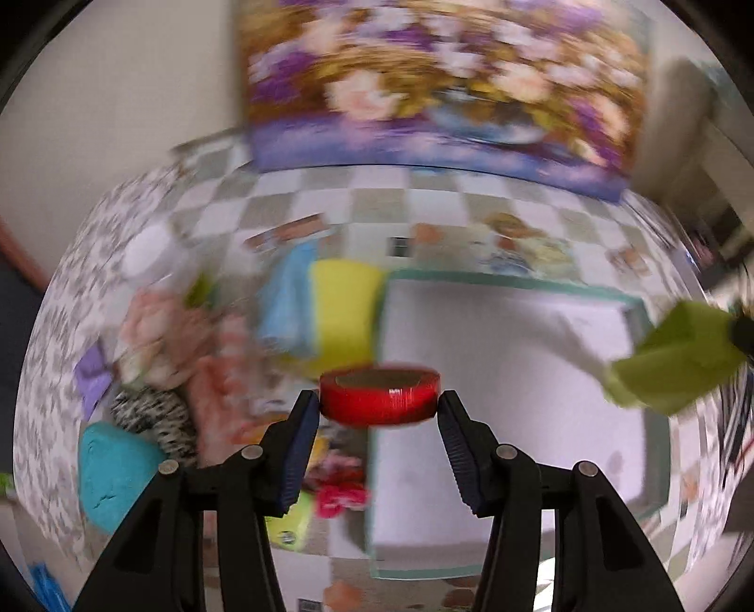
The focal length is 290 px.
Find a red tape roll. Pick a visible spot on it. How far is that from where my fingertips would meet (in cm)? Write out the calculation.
Where the fingertips would meet: at (375, 398), depth ≈ 13.1 cm
Red tape roll: at (370, 396), depth ≈ 10.4 cm
Ahead = object depth − fingertip depth = 10.4 − 13.1 = -2.7 cm
Right of the fingertips ≈ -0.2 cm
Down from the fingertips ≈ -0.8 cm
Total distance = √(ahead² + right² + down²) = √((-2.7)² + (-0.2)² + (-0.8)²) = 2.8 cm
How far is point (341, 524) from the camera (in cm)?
17.4
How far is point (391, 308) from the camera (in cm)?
24.4
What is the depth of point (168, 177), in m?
0.37
